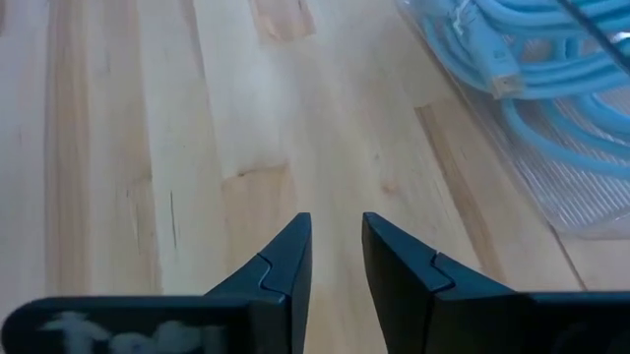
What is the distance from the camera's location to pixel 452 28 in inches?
7.56

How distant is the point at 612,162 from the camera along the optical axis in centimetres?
16.5

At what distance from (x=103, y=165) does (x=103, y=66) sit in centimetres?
8.6

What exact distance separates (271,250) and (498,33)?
0.168 metres

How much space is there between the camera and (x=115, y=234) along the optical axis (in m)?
0.199

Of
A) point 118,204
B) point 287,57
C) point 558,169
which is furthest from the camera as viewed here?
point 287,57

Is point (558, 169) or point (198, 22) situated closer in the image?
point (558, 169)

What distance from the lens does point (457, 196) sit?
0.185 m

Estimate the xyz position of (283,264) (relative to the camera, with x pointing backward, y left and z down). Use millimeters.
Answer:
(-69, 7, 19)

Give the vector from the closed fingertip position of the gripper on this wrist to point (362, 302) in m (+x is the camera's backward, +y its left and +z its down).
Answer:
(-0.063, -0.016, 0.050)

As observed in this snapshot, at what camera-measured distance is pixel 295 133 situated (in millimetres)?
209

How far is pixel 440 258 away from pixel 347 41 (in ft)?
0.638

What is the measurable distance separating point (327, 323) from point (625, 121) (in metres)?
0.178

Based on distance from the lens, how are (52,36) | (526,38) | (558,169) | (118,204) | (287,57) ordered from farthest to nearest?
(52,36) > (287,57) > (118,204) > (558,169) > (526,38)

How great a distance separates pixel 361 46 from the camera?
0.743 ft

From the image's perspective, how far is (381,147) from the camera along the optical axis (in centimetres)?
20.0

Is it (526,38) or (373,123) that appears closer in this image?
(526,38)

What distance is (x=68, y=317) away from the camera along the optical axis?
1.28 inches

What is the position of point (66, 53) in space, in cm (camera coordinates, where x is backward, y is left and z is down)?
(-25.5, 19.9, -9.8)

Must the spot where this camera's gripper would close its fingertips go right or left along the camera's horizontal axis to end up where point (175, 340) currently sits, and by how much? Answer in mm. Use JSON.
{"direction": "left", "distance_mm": 25}

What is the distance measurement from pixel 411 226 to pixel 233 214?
10.6 centimetres

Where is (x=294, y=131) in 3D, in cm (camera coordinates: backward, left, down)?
(-21.0, 1.3, -2.9)

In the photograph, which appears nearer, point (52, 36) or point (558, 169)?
point (558, 169)

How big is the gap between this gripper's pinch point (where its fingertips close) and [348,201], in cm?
8.2

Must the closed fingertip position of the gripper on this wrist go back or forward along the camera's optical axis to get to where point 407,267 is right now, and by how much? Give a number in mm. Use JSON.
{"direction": "back", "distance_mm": 40}

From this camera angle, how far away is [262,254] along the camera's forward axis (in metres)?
0.074

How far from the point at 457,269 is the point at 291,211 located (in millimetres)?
133
